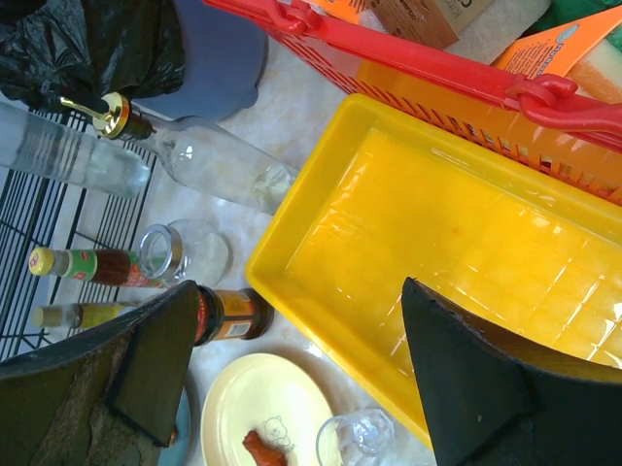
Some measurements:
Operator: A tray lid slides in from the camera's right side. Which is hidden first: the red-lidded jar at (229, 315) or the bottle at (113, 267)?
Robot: The red-lidded jar
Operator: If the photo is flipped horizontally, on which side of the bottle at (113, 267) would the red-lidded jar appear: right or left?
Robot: Left
